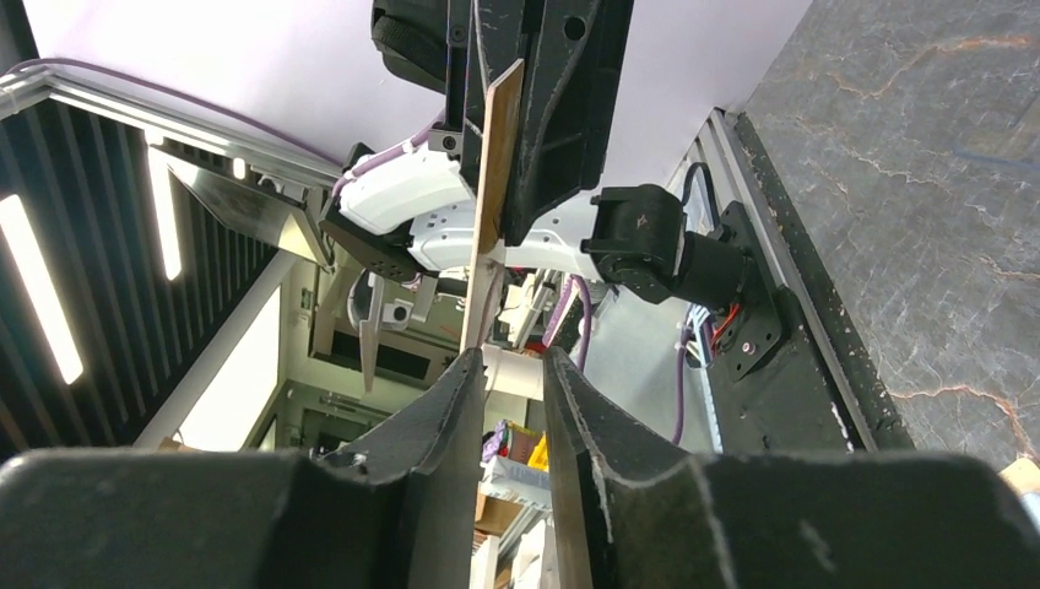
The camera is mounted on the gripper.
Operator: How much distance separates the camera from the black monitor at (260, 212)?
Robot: 79.0 centimetres
